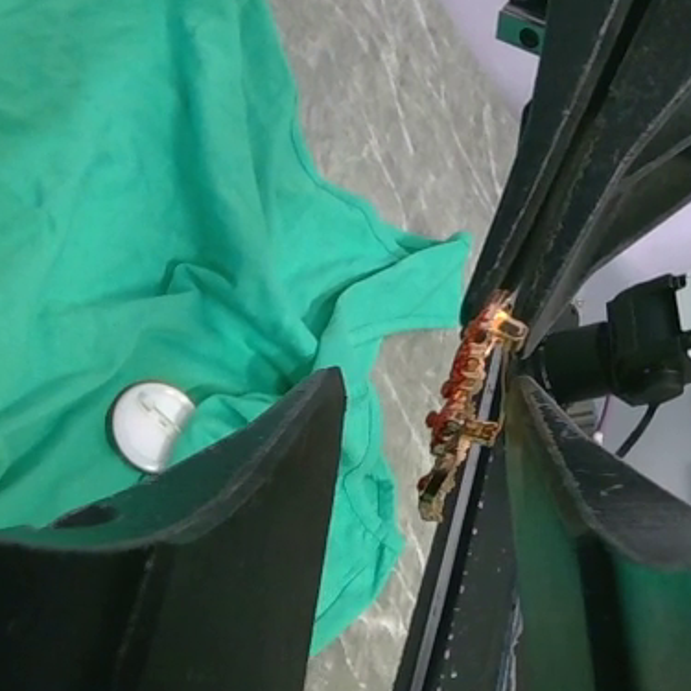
From the fingertips, the distance to the garment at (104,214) comes to 0.234 meters.
